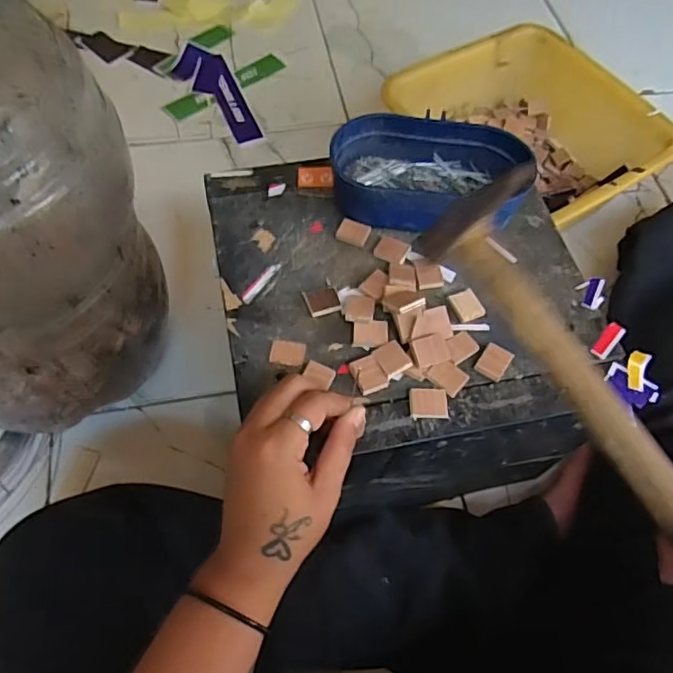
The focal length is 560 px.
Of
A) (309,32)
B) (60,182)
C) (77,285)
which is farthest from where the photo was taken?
(309,32)

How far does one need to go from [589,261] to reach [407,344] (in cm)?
42.2

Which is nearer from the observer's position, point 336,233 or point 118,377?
point 336,233

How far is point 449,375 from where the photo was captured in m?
0.39

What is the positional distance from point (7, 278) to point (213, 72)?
0.63 metres

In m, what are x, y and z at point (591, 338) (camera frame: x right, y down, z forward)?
(0.187, 0.002, 0.418)

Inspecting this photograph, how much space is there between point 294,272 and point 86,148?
0.540ft

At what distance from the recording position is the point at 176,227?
718 mm

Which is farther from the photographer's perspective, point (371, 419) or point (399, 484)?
point (399, 484)

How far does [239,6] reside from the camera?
0.95 metres

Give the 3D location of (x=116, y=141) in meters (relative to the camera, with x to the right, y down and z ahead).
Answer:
(-0.159, -0.140, 0.408)

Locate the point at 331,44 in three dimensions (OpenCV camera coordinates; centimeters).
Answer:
(-0.9, -46.3, 91.6)

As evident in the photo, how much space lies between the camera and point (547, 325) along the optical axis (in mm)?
271

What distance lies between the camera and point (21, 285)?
36.7cm

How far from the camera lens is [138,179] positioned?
29.69 inches

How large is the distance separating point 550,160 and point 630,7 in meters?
0.50

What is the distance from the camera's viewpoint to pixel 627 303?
1.966ft

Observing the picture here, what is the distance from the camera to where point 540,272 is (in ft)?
1.47

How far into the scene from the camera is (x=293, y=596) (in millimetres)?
409

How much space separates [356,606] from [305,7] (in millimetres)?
919

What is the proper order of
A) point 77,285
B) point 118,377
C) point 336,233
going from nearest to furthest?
point 77,285 < point 336,233 < point 118,377

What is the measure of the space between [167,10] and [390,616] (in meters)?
0.96
